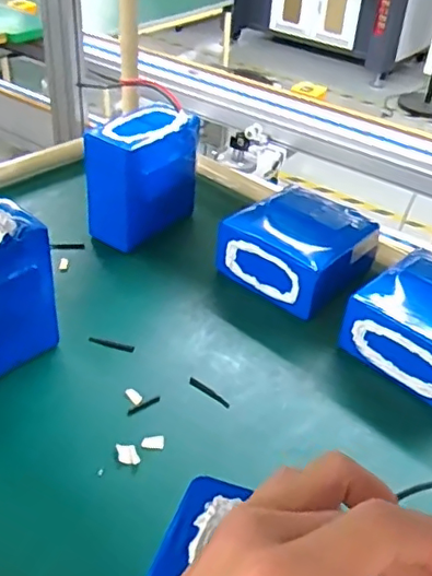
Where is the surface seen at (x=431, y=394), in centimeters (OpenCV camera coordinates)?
(21.2, 10.4, 60.4)

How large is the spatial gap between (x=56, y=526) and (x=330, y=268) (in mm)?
386

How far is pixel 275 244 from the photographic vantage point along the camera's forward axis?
701 mm

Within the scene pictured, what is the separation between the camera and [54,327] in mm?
644

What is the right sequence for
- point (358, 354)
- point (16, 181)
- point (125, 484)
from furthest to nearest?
point (16, 181) → point (358, 354) → point (125, 484)

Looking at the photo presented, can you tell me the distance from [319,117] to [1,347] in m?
1.216

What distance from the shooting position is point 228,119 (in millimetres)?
1563

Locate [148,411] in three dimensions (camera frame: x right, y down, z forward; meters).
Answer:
(-0.065, 0.119, 0.600)

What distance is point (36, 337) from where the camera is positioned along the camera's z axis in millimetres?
633

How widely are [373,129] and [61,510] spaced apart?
49.81 inches

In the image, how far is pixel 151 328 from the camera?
2.295 ft

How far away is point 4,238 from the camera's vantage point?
1.786ft

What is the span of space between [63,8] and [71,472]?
98.5cm

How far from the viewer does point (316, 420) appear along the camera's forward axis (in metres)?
0.598

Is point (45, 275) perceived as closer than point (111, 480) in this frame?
No

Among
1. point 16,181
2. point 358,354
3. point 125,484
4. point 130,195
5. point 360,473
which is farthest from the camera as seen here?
point 16,181

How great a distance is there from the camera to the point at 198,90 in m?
1.505

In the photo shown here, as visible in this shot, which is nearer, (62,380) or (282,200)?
(62,380)

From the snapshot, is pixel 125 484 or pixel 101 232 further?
pixel 101 232

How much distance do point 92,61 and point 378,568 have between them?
129.2 centimetres

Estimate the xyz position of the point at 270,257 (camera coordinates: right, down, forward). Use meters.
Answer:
(0.062, -0.035, 0.697)

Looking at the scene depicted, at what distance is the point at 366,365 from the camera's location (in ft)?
2.228

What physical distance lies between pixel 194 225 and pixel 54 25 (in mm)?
644
